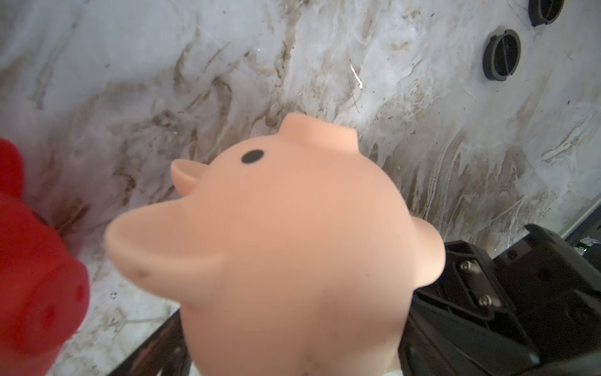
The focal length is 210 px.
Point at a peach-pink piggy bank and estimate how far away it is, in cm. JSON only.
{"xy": [291, 252], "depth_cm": 5.7}
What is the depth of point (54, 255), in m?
0.082
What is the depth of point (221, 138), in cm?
12.7
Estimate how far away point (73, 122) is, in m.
0.104
